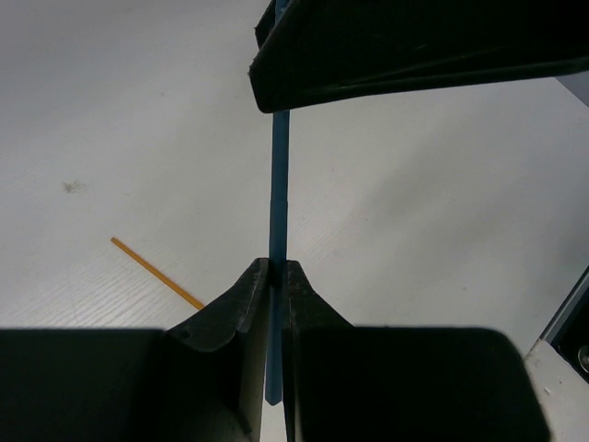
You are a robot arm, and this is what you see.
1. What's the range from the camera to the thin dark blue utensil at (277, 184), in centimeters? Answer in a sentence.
The distance between the lens and the thin dark blue utensil at (277, 184) is 13.1 cm.
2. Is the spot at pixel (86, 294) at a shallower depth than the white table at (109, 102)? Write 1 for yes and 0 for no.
1
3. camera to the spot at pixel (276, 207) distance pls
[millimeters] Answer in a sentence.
The distance between the lens and the spot at pixel (276, 207) is 134 mm.
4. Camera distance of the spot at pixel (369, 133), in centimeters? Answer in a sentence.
The camera sees the spot at pixel (369, 133) at a depth of 43.7 cm.
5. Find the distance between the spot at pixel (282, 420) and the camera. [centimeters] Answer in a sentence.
The spot at pixel (282, 420) lies at roughly 31.6 cm from the camera.
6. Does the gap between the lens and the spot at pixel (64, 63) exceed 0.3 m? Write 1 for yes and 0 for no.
1
